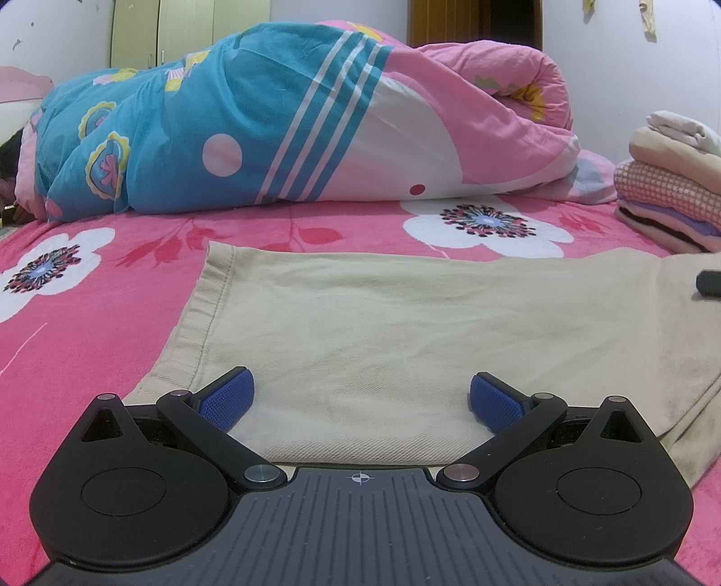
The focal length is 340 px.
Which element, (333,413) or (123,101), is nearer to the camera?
(333,413)

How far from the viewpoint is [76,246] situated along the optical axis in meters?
0.349

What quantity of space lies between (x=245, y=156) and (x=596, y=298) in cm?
40.9

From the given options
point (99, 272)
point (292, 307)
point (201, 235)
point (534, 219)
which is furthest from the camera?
point (534, 219)

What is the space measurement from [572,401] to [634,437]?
0.263ft

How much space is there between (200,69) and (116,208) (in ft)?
0.887

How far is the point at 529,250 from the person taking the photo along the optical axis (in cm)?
35.4

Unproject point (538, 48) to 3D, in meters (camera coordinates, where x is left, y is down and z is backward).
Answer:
(-1.182, -1.649, -1.562)

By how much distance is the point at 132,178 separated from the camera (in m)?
0.410

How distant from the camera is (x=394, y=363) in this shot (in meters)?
0.158

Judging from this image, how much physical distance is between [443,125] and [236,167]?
0.895 feet

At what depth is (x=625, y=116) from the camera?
1122mm

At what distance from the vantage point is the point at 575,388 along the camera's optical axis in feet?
0.459

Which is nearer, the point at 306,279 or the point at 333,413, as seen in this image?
the point at 333,413

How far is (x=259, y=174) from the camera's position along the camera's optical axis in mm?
399

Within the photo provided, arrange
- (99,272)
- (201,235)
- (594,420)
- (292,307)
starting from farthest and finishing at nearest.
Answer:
(201,235), (99,272), (292,307), (594,420)

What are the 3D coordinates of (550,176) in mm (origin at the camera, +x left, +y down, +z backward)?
(-336, -211, -504)

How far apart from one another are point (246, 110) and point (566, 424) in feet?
1.434

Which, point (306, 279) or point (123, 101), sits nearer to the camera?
point (306, 279)

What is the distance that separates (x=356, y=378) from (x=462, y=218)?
1.155 feet

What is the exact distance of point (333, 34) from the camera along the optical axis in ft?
1.093

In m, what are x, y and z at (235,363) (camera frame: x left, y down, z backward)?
(0.060, 0.032, -0.149)

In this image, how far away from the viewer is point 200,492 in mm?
51
